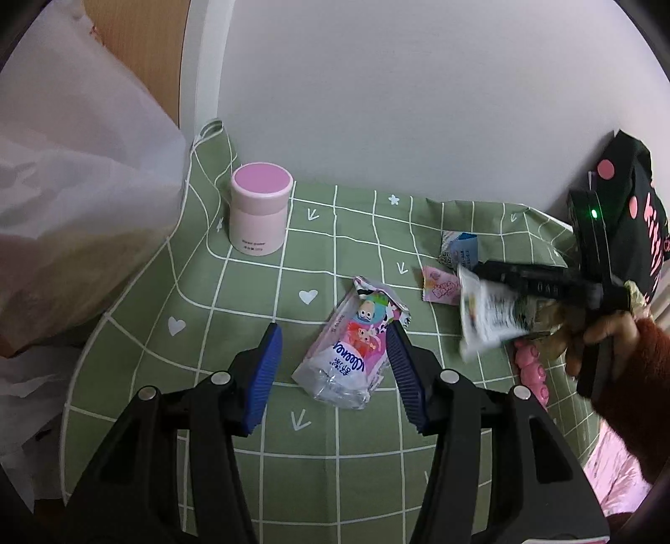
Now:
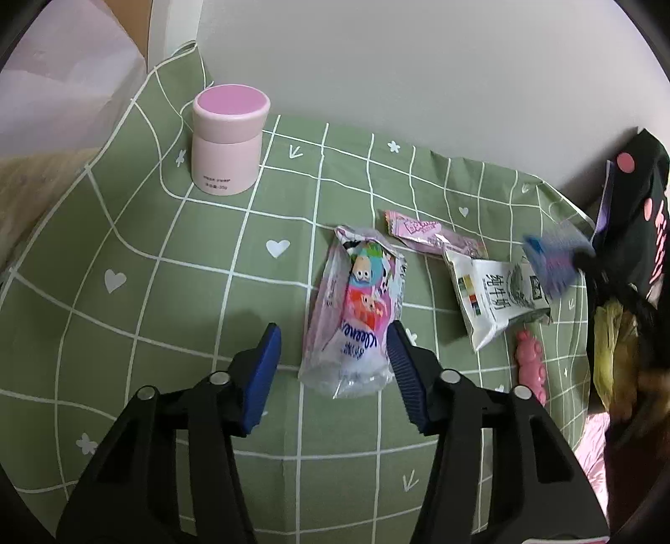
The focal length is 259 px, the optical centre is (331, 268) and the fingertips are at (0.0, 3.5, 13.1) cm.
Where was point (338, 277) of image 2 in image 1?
[347, 313]
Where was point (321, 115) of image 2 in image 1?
[330, 178]
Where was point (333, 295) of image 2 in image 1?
[339, 325]
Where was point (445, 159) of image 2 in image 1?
[439, 204]
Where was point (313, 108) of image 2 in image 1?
[323, 172]
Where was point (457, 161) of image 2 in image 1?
[450, 204]
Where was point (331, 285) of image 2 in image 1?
[339, 318]
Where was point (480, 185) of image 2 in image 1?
[472, 222]
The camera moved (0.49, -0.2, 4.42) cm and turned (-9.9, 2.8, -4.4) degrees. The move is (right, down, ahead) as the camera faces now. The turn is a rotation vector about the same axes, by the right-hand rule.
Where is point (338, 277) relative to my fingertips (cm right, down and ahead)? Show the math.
Same point in image 1: (347, 313)
Lens distortion: small
With the camera's turn undone = (347, 313) rotated by (9.9, -2.8, 4.4) degrees = (332, 268)
Shift in y = 268 − 277 = -9 px, too small to triangulate
Estimated depth ≈ 15.3 cm
Right of the camera = (x − centre x) × depth ÷ focal length = (338 − 331) × 15.3 ÷ 259 = 0.4 cm
Down from the camera = (y − centre y) × depth ÷ focal length = (277 − 268) × 15.3 ÷ 259 = 0.5 cm
From the fingertips = (right, down, depth) − fingertips = (0.4, 0.5, 15.3) − (0.0, 3.5, 13.1) = (0.4, -3.0, 2.2) cm
Between the fingers? no
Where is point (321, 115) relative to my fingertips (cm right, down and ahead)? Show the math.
Same point in image 1: (330, 178)
Lens distortion: too large to triangulate
Estimated depth ≈ 22.5 cm
Right of the camera ≈ -1.0 cm
Down from the camera ≈ -15.3 cm
From the fingertips = (right, down, depth) − fingertips = (-1.0, -15.3, 22.5) − (0.0, 3.5, 13.1) = (-1.0, -18.8, 9.4) cm
Between the fingers? no
